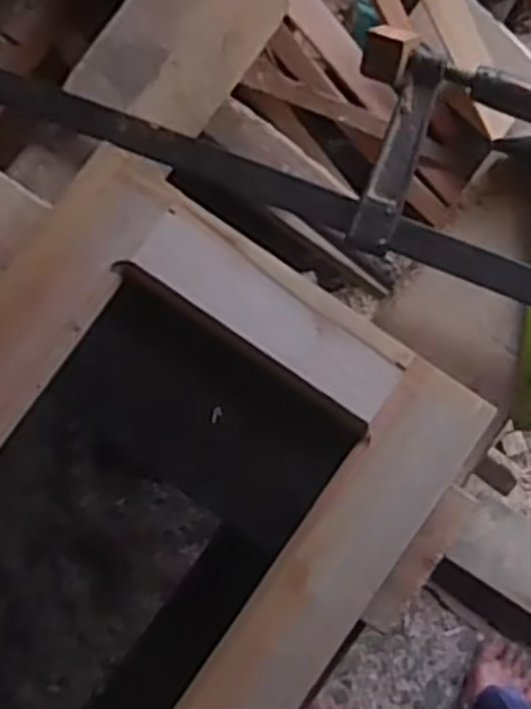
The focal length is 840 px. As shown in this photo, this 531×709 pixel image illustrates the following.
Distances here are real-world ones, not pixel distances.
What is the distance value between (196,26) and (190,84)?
5.8cm

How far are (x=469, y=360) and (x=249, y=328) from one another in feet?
0.605

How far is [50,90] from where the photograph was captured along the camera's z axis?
0.744 meters

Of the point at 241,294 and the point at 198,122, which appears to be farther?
the point at 198,122

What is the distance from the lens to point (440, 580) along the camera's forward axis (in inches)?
49.53

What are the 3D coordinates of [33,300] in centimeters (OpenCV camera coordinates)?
(-16.3, -3.7, 64.0)

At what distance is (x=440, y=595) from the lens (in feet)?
4.169

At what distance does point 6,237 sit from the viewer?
0.683 meters

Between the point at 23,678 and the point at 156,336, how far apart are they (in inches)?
29.49

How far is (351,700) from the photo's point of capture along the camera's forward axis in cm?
126.9

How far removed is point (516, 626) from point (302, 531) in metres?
0.790

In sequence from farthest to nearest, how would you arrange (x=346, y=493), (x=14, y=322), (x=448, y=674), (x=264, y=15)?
(x=448, y=674), (x=264, y=15), (x=14, y=322), (x=346, y=493)

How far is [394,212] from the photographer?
0.638 meters

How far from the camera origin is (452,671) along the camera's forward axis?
125.6 cm

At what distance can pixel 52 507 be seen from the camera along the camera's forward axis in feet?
4.157

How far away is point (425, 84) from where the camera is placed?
25.43 inches

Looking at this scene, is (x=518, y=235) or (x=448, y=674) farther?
(x=448, y=674)

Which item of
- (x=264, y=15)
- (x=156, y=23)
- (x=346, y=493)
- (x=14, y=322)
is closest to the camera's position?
(x=346, y=493)

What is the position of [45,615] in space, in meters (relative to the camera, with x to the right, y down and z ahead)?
(-0.304, 0.372, 1.228)

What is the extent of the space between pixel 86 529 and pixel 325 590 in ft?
2.528

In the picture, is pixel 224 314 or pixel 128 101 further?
pixel 128 101

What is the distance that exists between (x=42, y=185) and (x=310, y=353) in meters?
0.294

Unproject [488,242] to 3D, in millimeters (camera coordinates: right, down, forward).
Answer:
(182, -91, 669)
